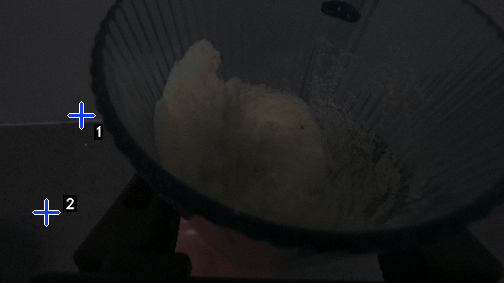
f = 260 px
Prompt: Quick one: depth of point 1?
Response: Relative to the camera, point 1 sits at a depth of 34.1cm.

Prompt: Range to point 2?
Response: Point 2 sits 27.3cm from the camera.

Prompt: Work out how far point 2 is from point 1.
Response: The direct distance between point 2 and point 1 works out to 13.1cm.

